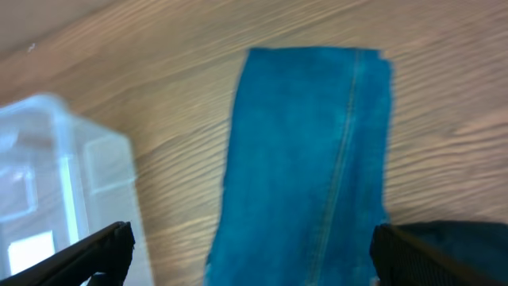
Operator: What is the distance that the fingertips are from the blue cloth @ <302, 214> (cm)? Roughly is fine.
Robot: 20
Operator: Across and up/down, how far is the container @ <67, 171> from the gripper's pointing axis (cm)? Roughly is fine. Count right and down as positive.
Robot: -18, 6
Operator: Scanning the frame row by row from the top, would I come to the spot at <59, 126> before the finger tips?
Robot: yes
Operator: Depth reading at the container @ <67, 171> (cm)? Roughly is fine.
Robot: 24
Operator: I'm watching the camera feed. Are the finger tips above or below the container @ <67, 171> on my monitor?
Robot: below
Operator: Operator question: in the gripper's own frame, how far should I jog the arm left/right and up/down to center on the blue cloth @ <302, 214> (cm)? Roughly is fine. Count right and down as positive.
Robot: 6, 12
